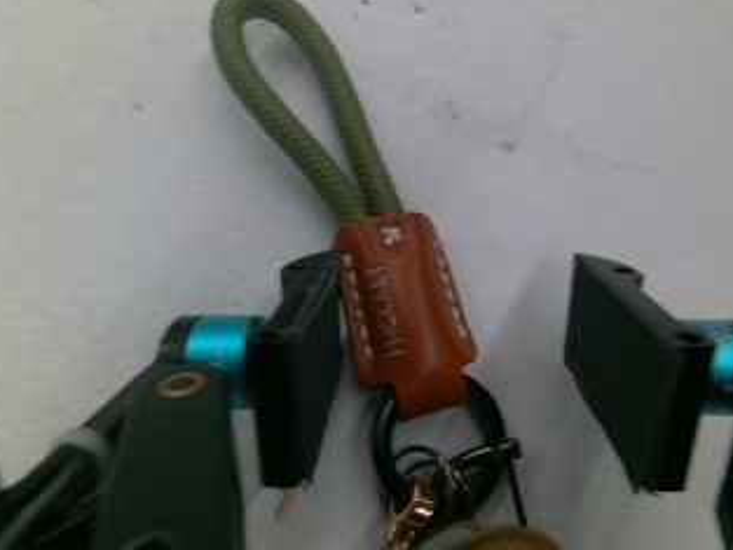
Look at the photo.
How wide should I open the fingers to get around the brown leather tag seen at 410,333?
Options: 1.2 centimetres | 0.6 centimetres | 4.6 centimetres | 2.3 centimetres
2.3 centimetres
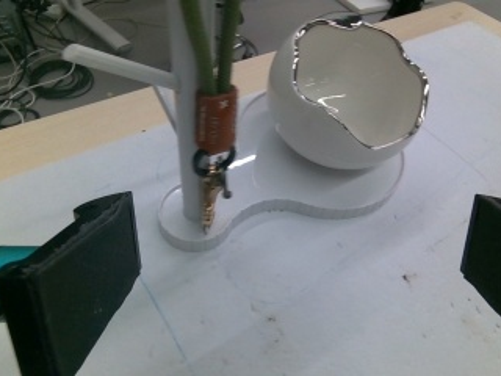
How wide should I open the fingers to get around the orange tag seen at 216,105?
2.0 centimetres
